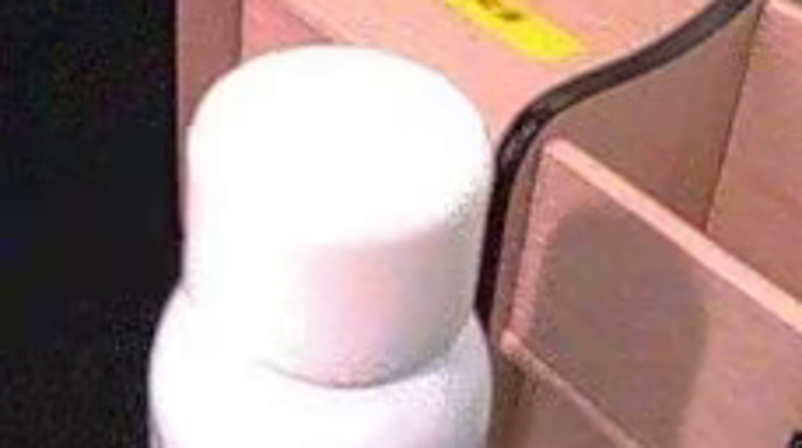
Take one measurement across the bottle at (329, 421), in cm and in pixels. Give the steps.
Physical span: about 4.1 cm
Edges: (152, 421), (488, 421)
Apparent span = 488 - 152 = 336 px
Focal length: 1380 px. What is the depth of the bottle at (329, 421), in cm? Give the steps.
Depth = focal length * physical span / apparent span = 1380 * 4.1 / 336 = 16.8 cm
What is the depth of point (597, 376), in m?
0.257
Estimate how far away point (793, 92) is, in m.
0.271
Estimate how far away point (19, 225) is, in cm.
37.2
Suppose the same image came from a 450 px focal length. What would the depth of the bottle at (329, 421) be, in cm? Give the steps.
Depth = focal length * physical span / apparent span = 450 * 4.1 / 336 = 5.5 cm
